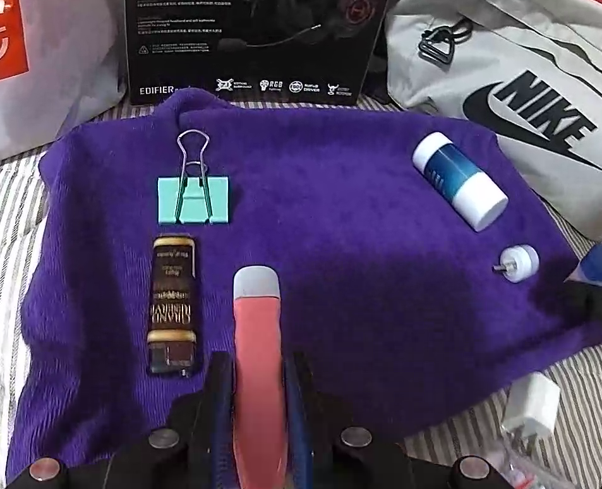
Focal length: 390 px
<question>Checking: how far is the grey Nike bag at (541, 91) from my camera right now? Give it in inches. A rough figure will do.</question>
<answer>Around 11 inches.</answer>
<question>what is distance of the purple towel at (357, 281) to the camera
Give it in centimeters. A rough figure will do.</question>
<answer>Approximately 22 centimeters.</answer>
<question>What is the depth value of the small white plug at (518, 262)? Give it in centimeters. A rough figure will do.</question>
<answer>The small white plug at (518, 262) sits about 24 centimeters away.</answer>
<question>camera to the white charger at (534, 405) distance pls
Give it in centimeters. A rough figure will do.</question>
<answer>That's 17 centimeters.</answer>
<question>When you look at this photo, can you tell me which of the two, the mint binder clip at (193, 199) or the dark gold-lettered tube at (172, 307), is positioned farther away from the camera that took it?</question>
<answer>The mint binder clip, I'd say.</answer>
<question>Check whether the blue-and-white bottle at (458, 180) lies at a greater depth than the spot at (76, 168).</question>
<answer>Yes</answer>
